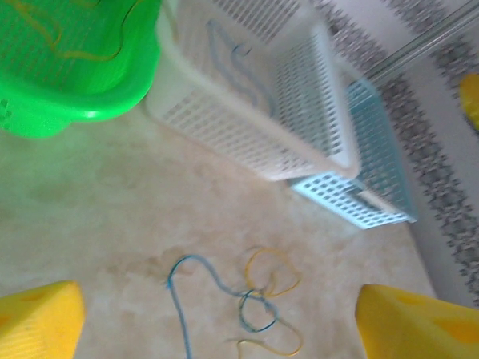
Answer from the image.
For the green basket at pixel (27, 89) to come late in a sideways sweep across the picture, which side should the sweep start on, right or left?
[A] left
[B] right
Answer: B
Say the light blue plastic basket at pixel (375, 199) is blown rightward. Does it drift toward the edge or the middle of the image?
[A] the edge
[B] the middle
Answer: A
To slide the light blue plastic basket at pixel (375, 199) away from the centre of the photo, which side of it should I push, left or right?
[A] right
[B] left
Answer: B
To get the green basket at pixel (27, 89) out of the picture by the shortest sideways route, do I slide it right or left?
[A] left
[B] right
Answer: A
